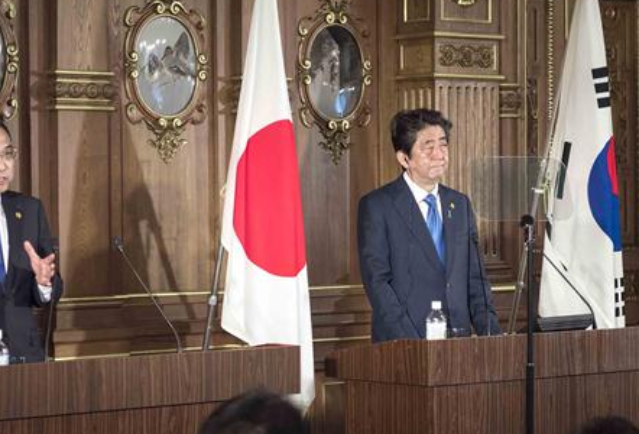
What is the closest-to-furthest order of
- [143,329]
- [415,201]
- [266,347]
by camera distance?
[266,347]
[415,201]
[143,329]

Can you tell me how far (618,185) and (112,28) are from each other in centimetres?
301

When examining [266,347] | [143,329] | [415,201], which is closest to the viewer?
[266,347]

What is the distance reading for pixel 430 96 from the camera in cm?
777

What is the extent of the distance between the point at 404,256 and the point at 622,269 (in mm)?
2639

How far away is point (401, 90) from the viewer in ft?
25.9

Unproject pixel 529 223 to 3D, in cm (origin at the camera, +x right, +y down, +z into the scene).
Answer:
(67, 2, 531)

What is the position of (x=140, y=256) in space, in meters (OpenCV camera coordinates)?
(-0.76, 0.17, 7.09)

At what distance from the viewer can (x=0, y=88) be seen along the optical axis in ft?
22.3

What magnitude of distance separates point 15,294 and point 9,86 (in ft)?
6.02

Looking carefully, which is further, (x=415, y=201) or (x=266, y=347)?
(x=415, y=201)

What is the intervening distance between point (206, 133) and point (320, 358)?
1.15 metres

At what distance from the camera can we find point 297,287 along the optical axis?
651 cm

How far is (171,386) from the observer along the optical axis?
15.6 ft

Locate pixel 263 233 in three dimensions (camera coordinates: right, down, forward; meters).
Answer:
(-0.22, 0.07, 6.52)

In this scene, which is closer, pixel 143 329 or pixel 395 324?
pixel 395 324

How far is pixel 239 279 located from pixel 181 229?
2.72 ft

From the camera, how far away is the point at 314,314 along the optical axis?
7.58 m

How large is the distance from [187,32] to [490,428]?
264 centimetres

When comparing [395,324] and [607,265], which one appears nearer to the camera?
[395,324]

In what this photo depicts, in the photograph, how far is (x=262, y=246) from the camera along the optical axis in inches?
256

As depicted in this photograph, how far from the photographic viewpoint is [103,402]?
460cm

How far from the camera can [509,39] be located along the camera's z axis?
821 centimetres
